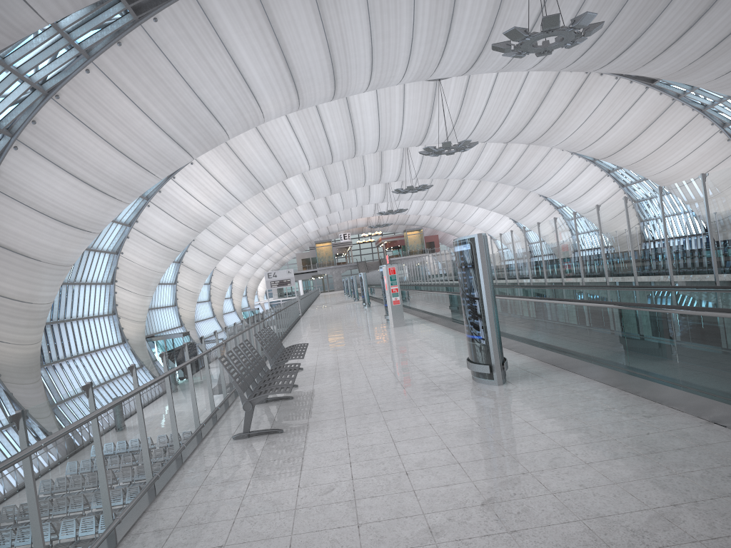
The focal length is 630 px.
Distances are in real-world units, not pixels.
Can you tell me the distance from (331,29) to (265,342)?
2056 centimetres

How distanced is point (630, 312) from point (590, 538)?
11.8 ft

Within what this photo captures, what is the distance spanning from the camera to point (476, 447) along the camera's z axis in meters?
5.28

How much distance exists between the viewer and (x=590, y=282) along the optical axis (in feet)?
36.1

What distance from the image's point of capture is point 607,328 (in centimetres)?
702

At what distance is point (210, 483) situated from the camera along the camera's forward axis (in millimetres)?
5269

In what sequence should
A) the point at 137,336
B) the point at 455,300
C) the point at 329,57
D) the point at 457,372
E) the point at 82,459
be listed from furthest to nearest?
the point at 137,336, the point at 329,57, the point at 455,300, the point at 457,372, the point at 82,459

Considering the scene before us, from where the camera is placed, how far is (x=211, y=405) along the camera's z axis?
8141 millimetres

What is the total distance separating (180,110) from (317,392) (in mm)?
22254

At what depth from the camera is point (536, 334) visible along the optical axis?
953 cm

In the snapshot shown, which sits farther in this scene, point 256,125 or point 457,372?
point 256,125

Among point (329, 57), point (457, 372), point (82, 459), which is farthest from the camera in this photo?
point (329, 57)

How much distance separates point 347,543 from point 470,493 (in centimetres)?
97

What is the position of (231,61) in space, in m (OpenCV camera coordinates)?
(-5.69, -9.05, 26.89)

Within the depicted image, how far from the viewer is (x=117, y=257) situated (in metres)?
44.8

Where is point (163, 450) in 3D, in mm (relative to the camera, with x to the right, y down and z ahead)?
(-1865, 1634, 5855)

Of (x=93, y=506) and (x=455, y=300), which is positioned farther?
(x=455, y=300)

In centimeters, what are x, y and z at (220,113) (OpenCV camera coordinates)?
(-679, -753, 2961)

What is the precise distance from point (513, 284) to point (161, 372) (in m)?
11.0

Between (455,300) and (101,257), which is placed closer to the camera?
(455,300)

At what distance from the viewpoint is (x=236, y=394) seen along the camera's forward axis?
9.72m

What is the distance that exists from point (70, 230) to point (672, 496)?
30527 mm

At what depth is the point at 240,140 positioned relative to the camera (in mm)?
43302
